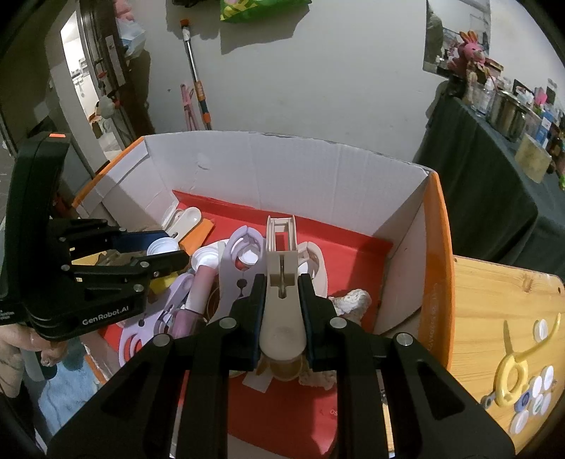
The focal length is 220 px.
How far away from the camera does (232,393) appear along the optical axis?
13.0 cm

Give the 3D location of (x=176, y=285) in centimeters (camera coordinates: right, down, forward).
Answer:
(-8.8, 5.1, 16.4)

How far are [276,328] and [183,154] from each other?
190 mm

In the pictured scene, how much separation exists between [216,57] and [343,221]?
99.7 centimetres

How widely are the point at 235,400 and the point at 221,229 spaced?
0.573ft

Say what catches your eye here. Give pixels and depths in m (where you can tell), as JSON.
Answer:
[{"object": "wooden worktop", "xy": [501, 300]}, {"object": "yellow clip", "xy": [512, 371]}, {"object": "beige clothes clip", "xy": [281, 282], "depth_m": 0.111}]

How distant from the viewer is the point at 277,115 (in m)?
0.926

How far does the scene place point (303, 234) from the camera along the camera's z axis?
0.217 metres

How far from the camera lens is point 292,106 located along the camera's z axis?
0.869 metres

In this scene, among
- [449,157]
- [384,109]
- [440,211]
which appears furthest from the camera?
[384,109]

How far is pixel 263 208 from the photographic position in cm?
21.5

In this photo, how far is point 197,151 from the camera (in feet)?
0.627

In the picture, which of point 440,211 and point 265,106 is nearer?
point 440,211

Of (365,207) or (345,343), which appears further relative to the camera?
(365,207)

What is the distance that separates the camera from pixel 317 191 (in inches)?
6.88

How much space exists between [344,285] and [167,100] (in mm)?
1307

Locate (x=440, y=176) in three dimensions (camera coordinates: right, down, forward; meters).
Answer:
(0.580, -0.179, 0.625)

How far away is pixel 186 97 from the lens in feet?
3.016
